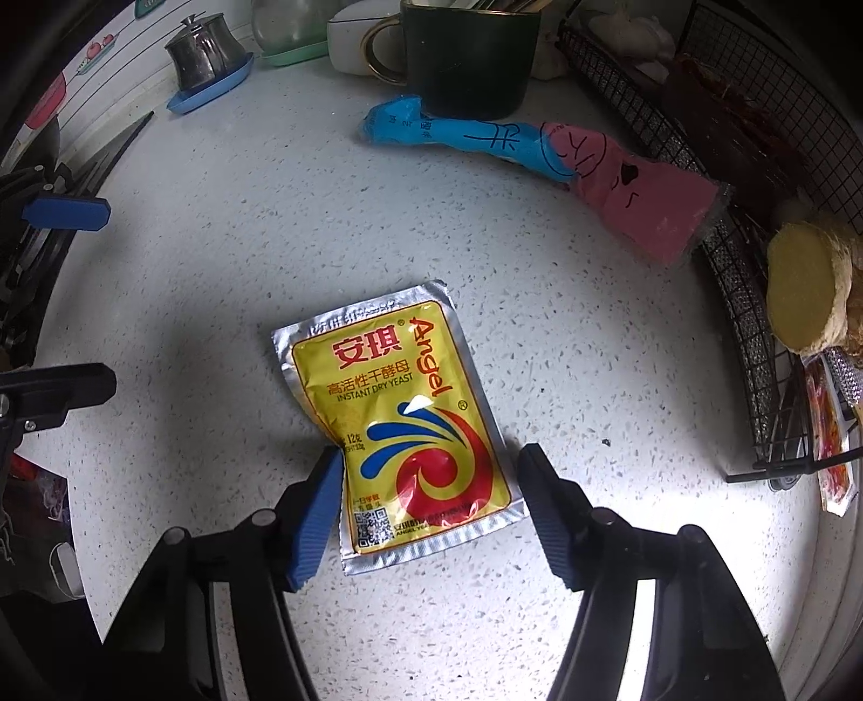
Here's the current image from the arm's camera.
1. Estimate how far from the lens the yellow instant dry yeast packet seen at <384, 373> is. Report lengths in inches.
4.8 inches
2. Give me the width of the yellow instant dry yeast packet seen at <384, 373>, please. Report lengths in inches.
2.2 inches
